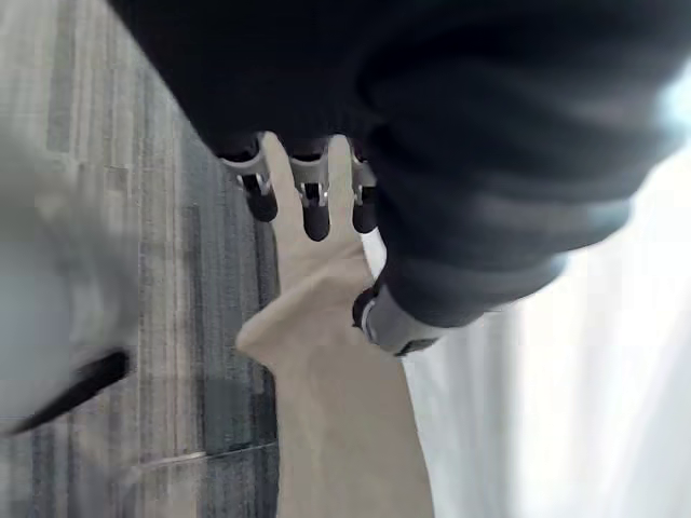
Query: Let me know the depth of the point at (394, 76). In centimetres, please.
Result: 5.1cm
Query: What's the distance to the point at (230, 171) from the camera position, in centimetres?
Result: 13.0cm
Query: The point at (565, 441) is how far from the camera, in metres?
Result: 0.133m
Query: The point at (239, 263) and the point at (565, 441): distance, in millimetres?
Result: 554mm
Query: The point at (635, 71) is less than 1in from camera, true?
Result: no
